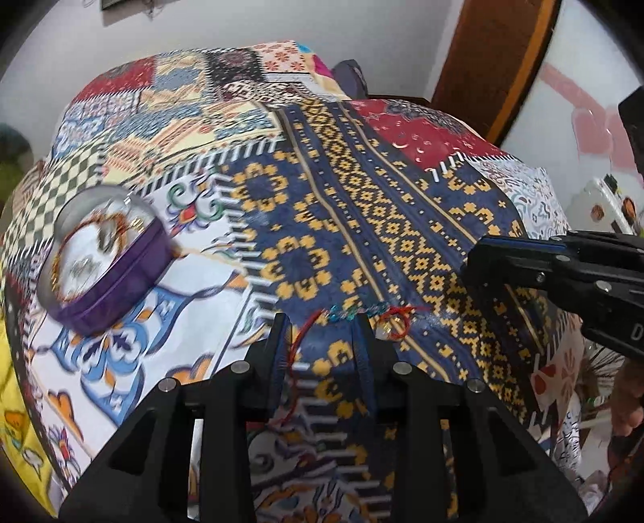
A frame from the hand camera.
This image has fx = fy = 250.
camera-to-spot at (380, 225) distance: 174 mm
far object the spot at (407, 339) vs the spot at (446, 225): the spot at (446, 225)
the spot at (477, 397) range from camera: 56 mm
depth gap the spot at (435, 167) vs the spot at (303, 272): 35 mm
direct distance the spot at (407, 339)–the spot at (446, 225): 81 mm
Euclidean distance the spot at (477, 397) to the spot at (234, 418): 72 mm
